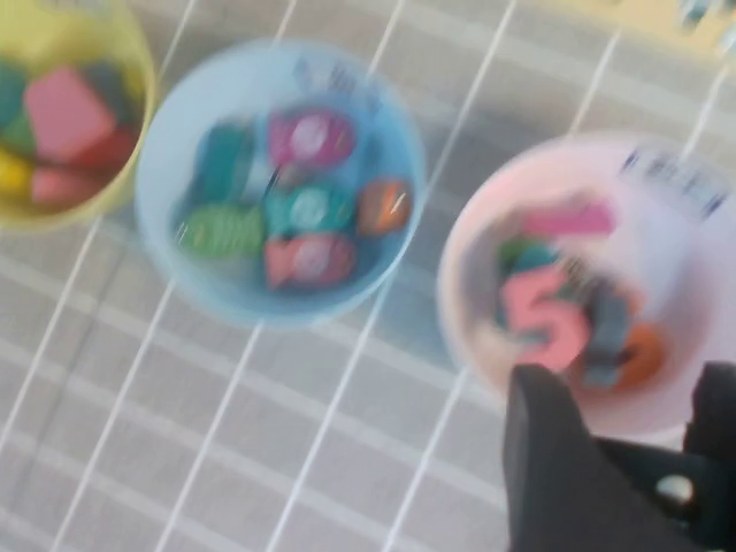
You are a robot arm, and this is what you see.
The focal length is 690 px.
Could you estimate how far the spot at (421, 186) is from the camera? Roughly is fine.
The spot at (421, 186) is at a depth of 28 centimeters.

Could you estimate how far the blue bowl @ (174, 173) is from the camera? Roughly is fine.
The blue bowl @ (174, 173) is at a depth of 31 centimeters.

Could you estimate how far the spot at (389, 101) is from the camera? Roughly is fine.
The spot at (389, 101) is at a depth of 28 centimeters.

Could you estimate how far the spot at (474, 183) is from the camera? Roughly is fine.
The spot at (474, 183) is at a depth of 32 centimeters.

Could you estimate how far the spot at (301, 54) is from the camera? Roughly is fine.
The spot at (301, 54) is at a depth of 29 centimeters.

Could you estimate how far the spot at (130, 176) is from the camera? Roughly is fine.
The spot at (130, 176) is at a depth of 30 centimeters.

